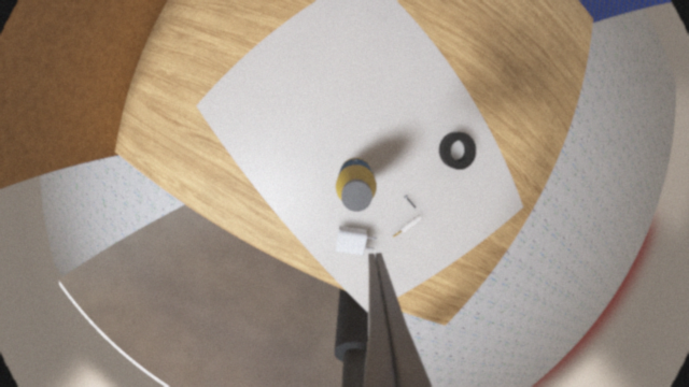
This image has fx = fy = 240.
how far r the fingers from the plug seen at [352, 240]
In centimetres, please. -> 23.3
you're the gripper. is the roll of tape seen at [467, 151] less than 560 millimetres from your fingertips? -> yes
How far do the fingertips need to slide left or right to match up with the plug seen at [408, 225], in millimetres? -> 78 to the right
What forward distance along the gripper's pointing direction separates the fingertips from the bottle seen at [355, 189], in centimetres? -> 10.5
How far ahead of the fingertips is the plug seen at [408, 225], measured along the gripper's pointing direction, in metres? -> 0.226
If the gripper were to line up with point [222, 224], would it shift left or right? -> left
